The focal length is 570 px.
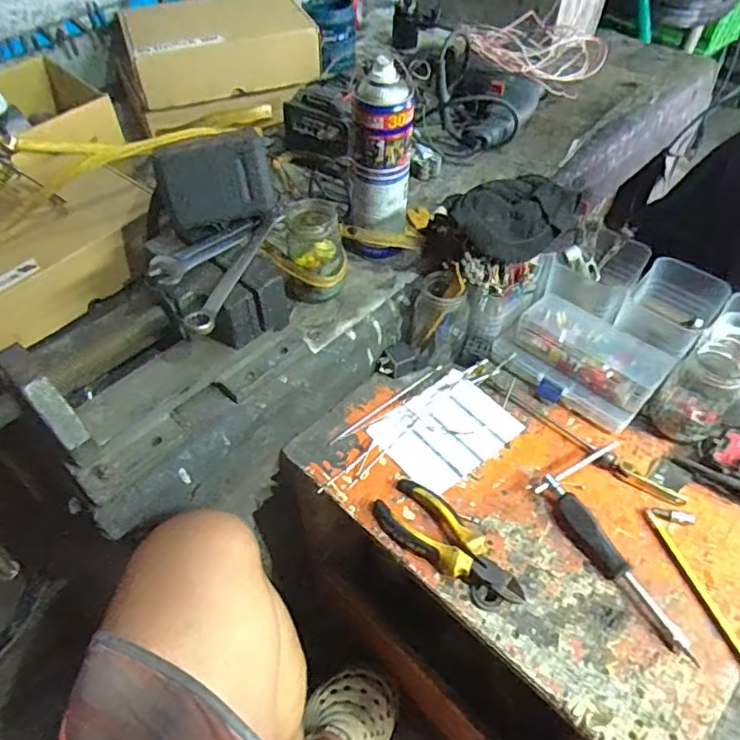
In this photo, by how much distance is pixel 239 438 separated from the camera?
1.868 ft

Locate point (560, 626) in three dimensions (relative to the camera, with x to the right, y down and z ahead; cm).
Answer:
(16.7, 22.6, 50.9)

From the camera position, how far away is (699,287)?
0.693 m

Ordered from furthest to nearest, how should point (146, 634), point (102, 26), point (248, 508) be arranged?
point (102, 26), point (248, 508), point (146, 634)

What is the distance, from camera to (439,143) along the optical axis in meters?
0.860

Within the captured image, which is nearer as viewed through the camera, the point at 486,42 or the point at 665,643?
the point at 665,643

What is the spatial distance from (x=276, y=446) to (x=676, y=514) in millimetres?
409

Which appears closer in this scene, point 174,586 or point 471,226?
point 174,586

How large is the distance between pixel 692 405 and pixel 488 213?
0.289 metres

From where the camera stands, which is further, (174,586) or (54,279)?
(54,279)

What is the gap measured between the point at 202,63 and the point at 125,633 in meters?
0.736

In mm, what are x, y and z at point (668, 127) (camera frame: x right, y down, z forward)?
(528, -431, 1021)

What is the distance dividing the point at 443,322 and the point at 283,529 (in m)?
0.365

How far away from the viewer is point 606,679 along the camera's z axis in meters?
0.483

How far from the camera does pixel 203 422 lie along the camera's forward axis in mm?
549

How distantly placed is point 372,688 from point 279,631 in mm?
414

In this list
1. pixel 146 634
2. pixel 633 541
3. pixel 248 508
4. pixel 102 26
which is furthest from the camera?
pixel 102 26

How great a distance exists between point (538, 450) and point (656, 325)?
20.4 cm

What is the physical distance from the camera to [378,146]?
591 millimetres

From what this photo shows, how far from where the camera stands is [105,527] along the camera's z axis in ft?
1.632

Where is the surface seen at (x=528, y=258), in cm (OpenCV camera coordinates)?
(17.6, -12.5, 63.7)

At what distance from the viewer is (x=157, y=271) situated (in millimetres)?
525

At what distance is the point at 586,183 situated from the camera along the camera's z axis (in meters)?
0.880
